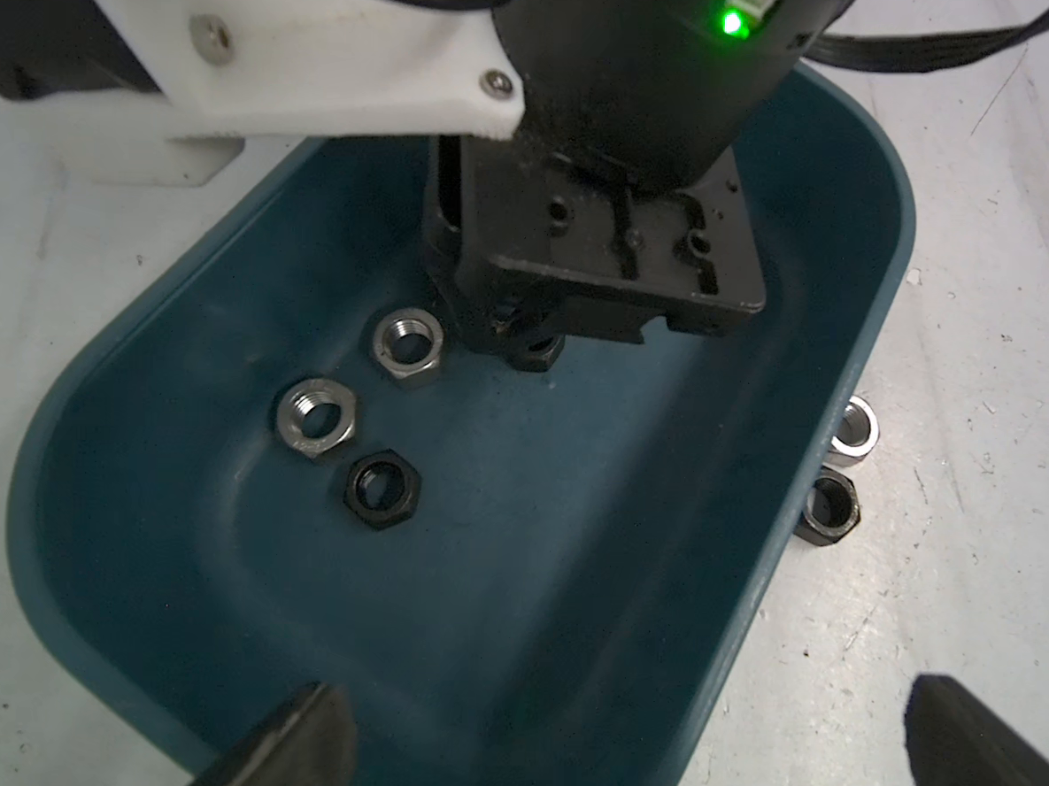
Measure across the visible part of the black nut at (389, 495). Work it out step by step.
True size ≈ 2.4 cm
Opposite edges: (355, 461), (410, 516)
Size in pixels = √((410 − 355)² + (516 − 461)²) = 78 px
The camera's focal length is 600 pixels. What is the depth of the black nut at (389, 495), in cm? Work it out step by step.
Depth = focal length × true size ÷ size in pixels = 600 × 2.4 ÷ 78 = 18.5 cm
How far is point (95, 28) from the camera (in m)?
0.099
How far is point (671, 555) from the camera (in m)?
0.201
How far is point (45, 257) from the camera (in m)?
0.200
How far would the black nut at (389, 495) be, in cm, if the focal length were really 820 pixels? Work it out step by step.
Depth = focal length × true size ÷ size in pixels = 820 × 2.4 ÷ 78 = 25.2 cm
